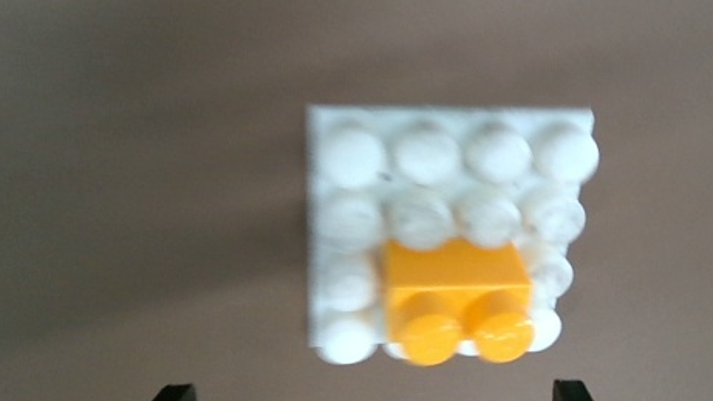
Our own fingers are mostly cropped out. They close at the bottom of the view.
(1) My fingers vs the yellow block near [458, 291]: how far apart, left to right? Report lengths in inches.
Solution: About 1.1 inches to the right, I think.
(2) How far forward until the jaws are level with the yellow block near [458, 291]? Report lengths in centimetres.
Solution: About 8.8 centimetres.
